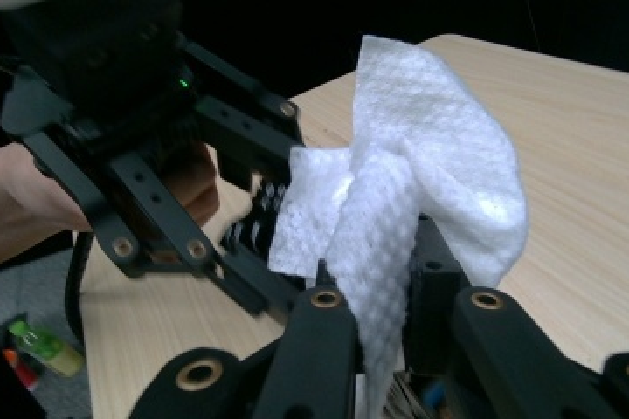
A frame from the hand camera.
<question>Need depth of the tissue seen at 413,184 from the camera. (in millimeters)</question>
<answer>About 90 millimeters.</answer>
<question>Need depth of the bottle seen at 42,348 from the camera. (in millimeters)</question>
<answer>About 925 millimeters.</answer>
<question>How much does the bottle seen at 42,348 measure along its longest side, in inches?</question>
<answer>About 7.7 inches.</answer>
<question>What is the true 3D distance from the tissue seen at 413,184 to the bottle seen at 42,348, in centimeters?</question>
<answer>About 118.0 centimeters.</answer>
